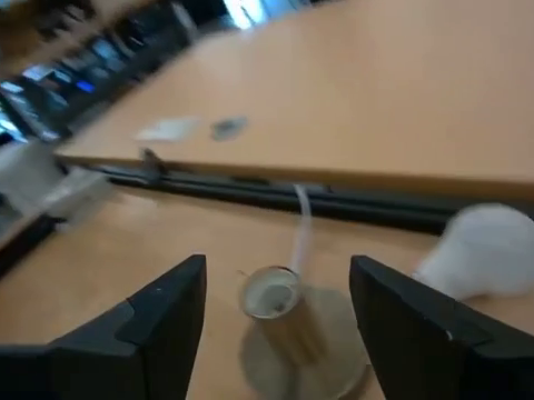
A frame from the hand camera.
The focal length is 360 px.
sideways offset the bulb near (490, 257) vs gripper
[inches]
Right: 6 inches
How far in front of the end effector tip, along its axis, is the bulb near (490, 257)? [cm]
About 11 centimeters
